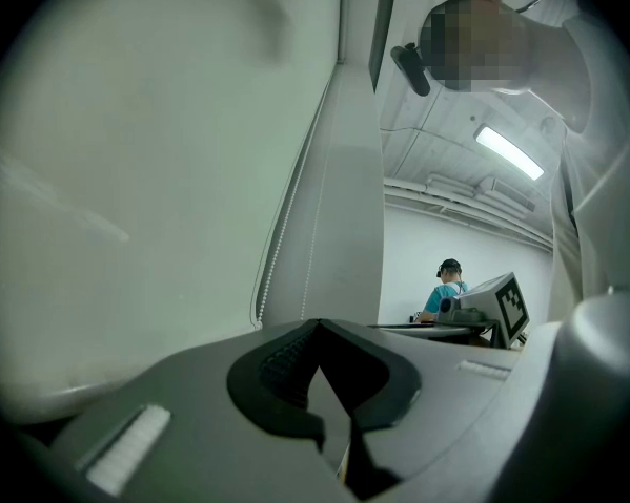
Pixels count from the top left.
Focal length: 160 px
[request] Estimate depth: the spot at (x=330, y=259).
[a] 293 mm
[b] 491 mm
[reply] [a]
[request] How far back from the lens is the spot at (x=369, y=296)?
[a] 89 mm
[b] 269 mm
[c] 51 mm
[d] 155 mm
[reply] [b]
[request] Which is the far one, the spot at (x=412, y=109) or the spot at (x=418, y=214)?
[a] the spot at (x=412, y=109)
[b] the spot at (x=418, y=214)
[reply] [b]
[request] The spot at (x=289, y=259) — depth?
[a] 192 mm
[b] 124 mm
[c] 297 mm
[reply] [c]
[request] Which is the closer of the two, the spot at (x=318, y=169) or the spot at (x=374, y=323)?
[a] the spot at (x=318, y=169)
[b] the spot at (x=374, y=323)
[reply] [b]
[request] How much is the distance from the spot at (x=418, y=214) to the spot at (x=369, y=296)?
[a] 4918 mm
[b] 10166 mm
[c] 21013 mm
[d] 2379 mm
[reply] [d]
